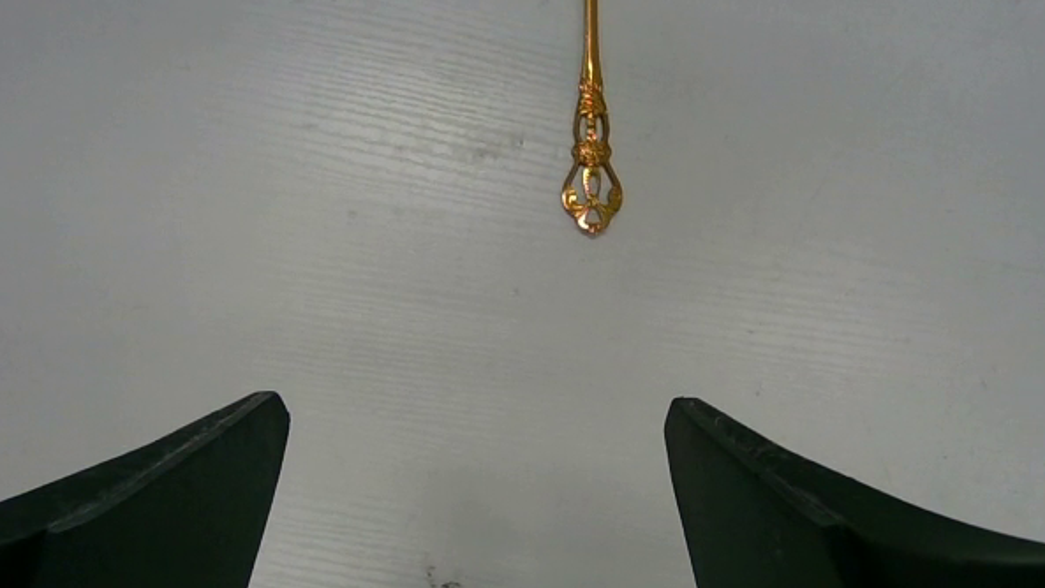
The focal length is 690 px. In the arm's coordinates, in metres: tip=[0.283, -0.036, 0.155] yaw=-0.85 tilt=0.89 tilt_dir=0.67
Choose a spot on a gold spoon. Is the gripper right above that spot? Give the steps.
Gold spoon: at (591, 152)
Going straight down, the gripper lands at: (469, 374)
Gap right in the picture: about 0.051 m
Gap up in the picture: about 0.093 m
Picture right, in the arm's axes = (cos(yaw), sin(yaw)) = (cos(-0.85), sin(-0.85)) = (0.660, -0.751)
Picture up, in the arm's axes = (-sin(yaw), cos(yaw)) = (0.751, 0.660)
Move = gap right * picture right + gap up * picture up = 0.051 * (0.660, -0.751) + 0.093 * (0.751, 0.660) = (0.104, 0.023) m
Goal = tip + move = (0.283, -0.036) + (0.104, 0.023) = (0.387, -0.013) m
Distance to move = sqrt(0.104^2 + 0.023^2) = 0.107 m
Lined up (within 0.02 m)? 0.107 >= 0.02, so no
